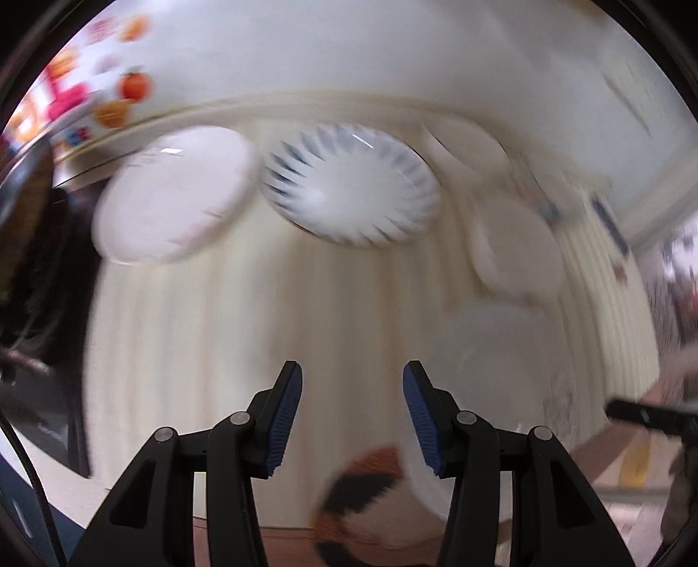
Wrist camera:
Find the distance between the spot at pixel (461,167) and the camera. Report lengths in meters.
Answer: 0.261
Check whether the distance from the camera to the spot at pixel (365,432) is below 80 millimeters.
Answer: No
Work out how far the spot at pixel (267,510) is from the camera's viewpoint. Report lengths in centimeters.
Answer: 14.8
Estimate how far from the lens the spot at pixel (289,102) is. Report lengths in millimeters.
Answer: 268
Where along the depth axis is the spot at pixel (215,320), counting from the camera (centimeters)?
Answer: 20.1
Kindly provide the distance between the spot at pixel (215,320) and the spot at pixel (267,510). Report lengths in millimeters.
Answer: 162
